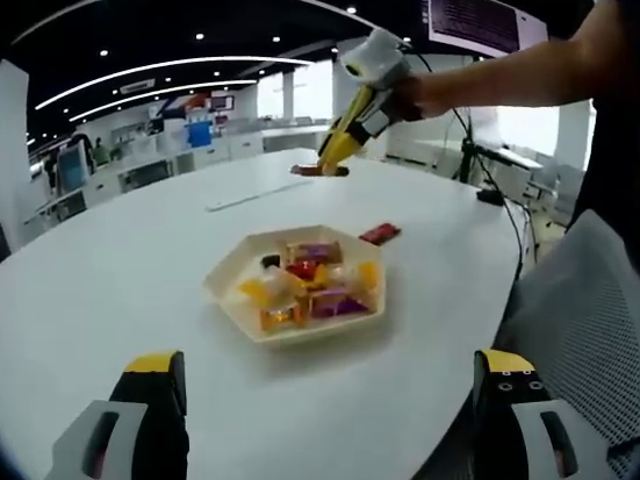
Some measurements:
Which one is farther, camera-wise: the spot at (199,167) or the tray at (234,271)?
the spot at (199,167)
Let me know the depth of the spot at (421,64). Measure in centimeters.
372.4 cm
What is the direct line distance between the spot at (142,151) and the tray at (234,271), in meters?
2.299 m
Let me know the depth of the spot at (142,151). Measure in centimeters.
174.6 cm
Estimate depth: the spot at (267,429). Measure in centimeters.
14.1 cm
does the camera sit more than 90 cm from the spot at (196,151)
yes
